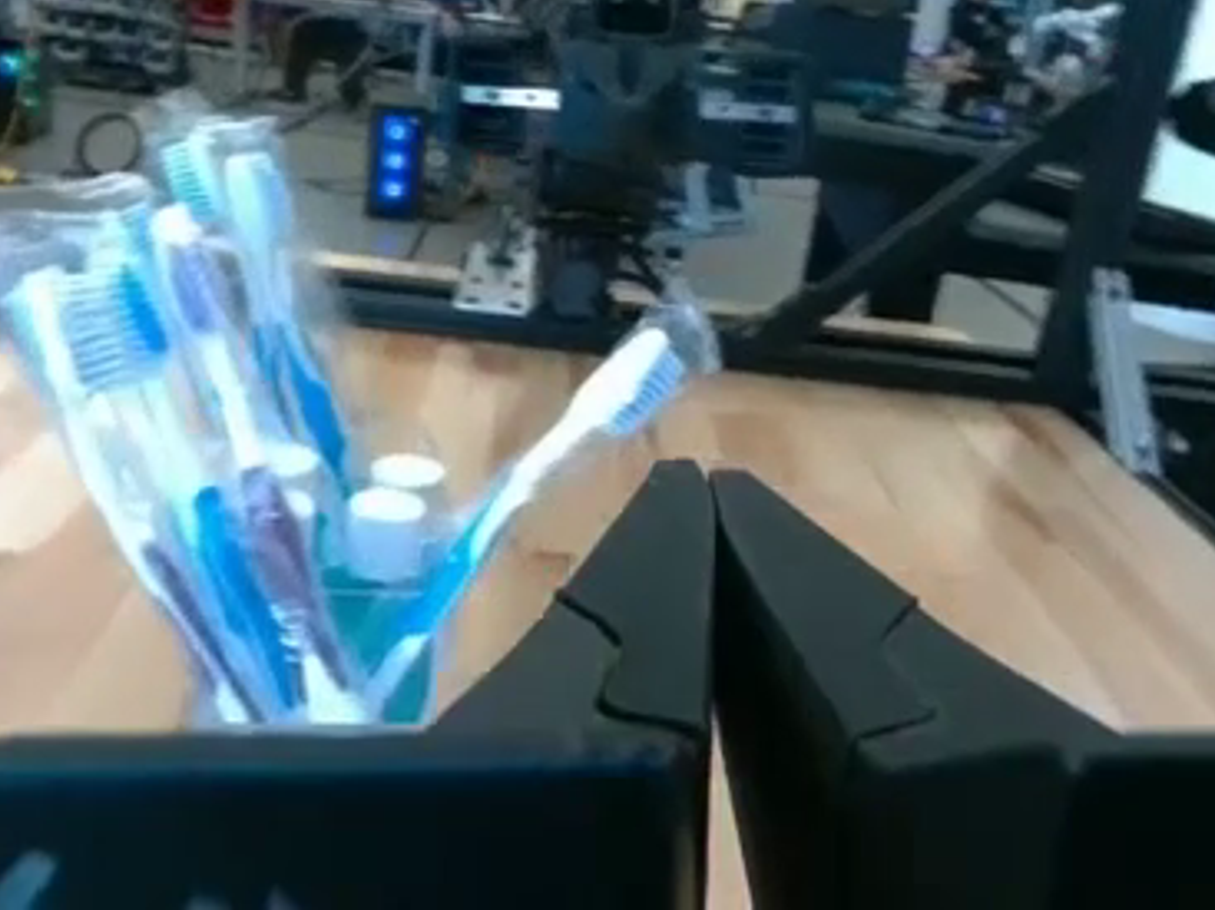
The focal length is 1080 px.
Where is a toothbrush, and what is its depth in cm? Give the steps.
Location: (637, 382)
Edges: (396, 636), (673, 342)
Span in pixels = √((673 - 396)² + (636 - 342)²) = 404 px
True span ≈ 11.2 cm
Depth = focal length × true span / span in pixels = 1080 × 11.2 / 404 = 29.9 cm
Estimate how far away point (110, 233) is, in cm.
26.2
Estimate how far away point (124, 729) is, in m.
0.35
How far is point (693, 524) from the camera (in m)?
0.09
